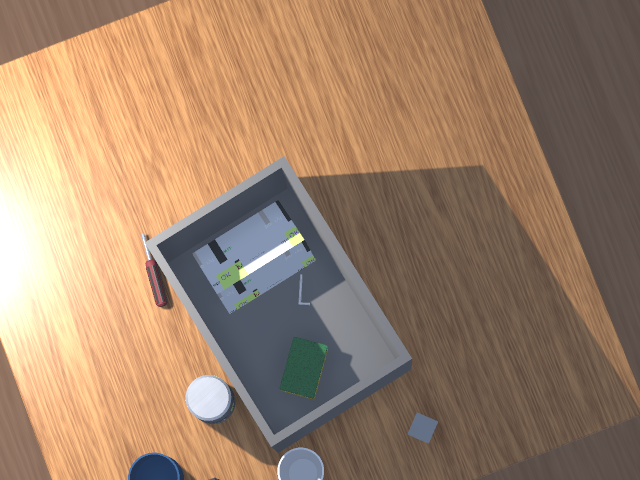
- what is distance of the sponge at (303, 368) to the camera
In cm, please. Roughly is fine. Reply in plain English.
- Roughly 397 cm from the viewpoint.
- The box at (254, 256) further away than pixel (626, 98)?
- no
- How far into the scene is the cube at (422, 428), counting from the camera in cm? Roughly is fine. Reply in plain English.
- Estimated at 395 cm.
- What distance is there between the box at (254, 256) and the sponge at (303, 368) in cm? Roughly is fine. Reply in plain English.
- My estimate is 20 cm.
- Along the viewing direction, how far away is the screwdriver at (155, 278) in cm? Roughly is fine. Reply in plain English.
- I'd estimate 402 cm.
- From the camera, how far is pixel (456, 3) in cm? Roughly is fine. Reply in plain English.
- Roughly 408 cm from the viewpoint.
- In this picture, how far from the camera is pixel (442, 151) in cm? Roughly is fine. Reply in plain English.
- 405 cm from the camera.
